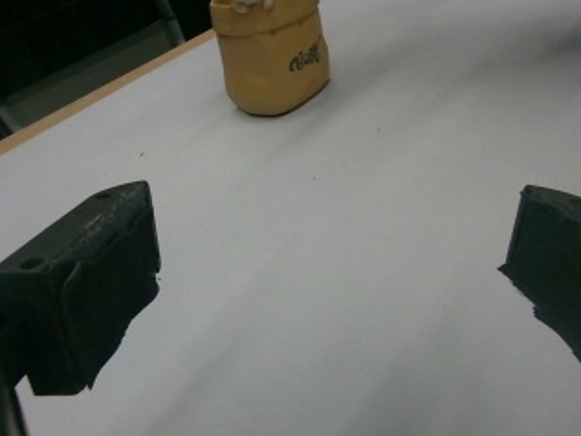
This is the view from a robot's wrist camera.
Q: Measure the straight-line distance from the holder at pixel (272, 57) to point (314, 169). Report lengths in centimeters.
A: 8.9cm
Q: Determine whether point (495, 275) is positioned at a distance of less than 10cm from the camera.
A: No
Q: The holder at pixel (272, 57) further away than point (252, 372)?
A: Yes
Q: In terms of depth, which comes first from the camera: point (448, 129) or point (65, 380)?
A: Point (65, 380)
